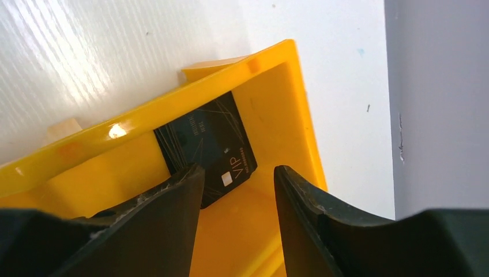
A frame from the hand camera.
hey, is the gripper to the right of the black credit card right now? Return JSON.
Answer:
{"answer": true}
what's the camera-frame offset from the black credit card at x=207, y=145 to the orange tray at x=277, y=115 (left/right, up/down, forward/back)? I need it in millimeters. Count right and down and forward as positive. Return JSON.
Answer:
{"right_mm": 51, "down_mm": -21, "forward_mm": -25}
